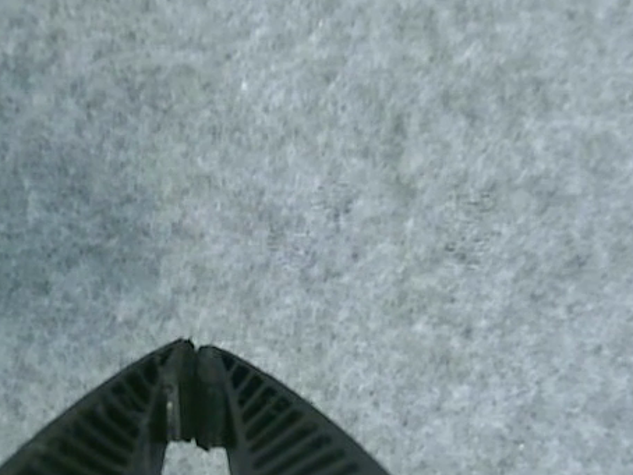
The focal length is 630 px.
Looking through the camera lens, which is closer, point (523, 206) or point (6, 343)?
point (6, 343)

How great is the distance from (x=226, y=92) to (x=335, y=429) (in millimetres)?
93

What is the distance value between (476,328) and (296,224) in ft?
0.178

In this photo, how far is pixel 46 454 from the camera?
0.089m

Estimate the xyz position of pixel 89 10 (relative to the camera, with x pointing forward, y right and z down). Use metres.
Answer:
(0.155, -0.057, -0.057)

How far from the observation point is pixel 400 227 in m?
0.167

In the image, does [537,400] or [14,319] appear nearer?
[14,319]

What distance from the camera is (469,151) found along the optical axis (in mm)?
170

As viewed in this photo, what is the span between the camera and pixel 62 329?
0.502ft

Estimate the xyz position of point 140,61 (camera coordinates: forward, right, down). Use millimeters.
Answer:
(157, -44, -44)

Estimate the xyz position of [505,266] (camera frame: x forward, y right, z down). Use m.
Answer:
(0.171, 0.049, 0.008)

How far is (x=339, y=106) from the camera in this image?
0.164 meters

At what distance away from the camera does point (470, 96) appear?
0.170 meters

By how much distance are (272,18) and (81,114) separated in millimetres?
54

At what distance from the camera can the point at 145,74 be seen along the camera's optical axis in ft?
0.514

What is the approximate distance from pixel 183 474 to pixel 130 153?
82 millimetres

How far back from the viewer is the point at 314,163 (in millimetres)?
163

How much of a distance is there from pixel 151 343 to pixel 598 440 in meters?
0.120

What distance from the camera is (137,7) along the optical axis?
15.7 cm

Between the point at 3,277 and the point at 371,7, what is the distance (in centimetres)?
11.6

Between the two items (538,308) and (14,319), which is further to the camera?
(538,308)
